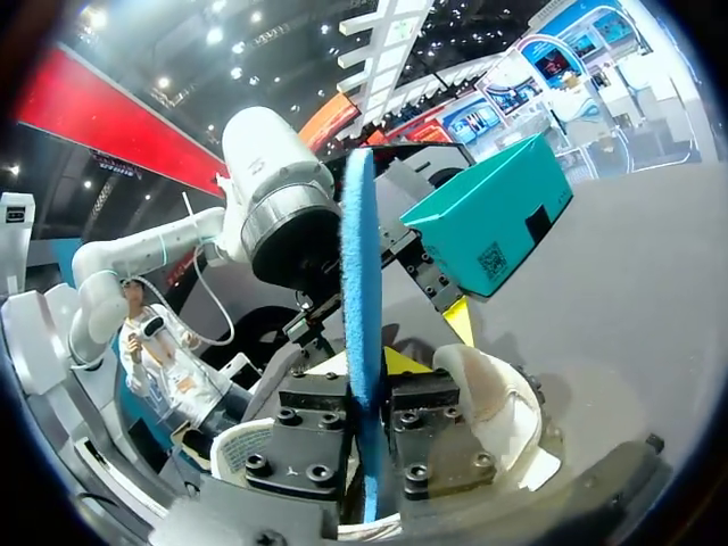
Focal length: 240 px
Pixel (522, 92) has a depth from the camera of 430 cm.
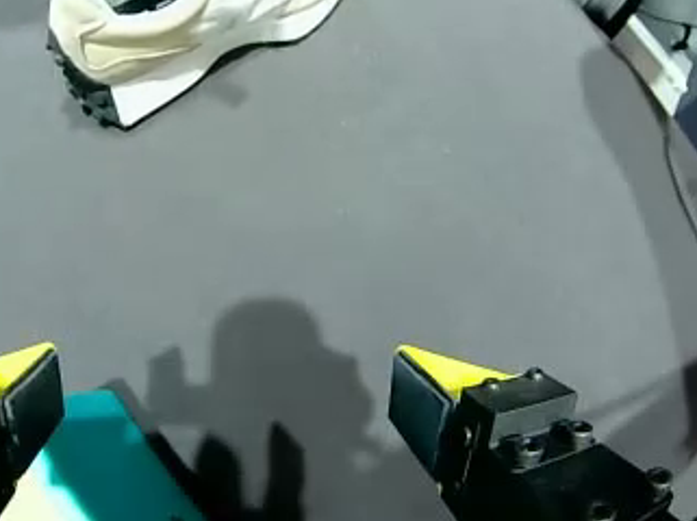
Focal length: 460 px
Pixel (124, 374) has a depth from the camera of 26 cm.
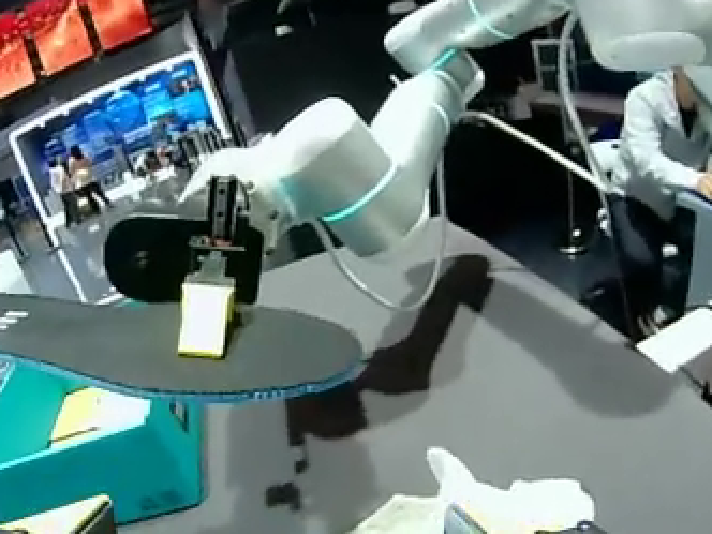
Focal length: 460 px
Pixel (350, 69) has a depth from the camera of 248 cm.
